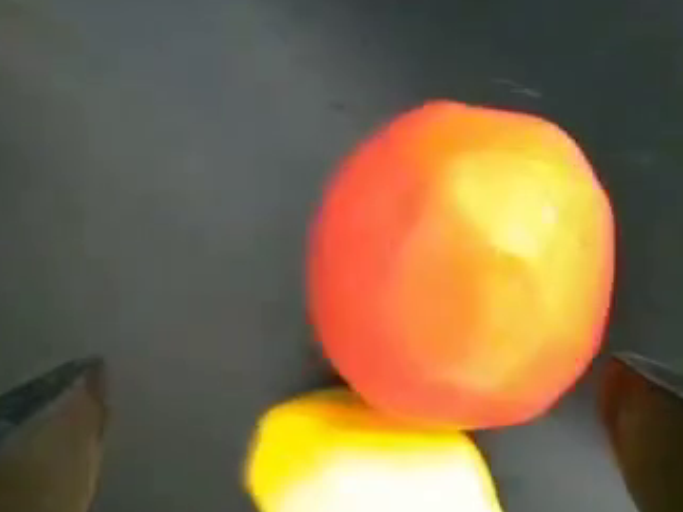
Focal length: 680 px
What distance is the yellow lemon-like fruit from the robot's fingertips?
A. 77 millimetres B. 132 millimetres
A
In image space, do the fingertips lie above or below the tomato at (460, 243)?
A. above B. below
B
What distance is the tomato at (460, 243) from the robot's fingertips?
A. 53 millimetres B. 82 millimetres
A
